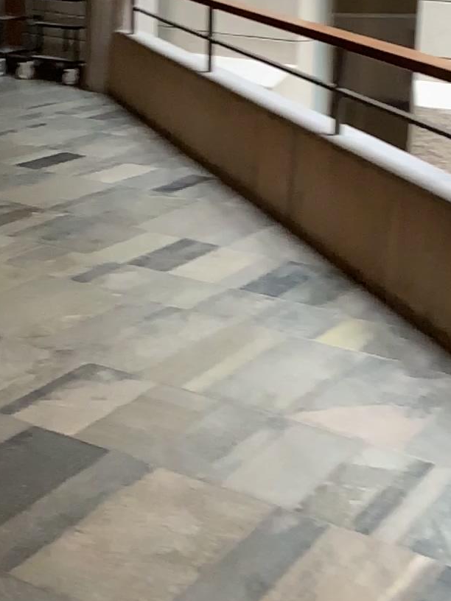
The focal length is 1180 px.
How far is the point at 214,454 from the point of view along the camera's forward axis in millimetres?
3289

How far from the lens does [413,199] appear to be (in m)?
4.31

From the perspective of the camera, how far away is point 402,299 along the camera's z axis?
4.42 metres

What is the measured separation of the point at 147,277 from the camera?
15.3ft

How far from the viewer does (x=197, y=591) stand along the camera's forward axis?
2.67 meters

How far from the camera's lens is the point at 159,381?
3.73m

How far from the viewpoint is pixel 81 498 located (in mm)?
3029

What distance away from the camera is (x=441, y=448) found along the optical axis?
3.36 m
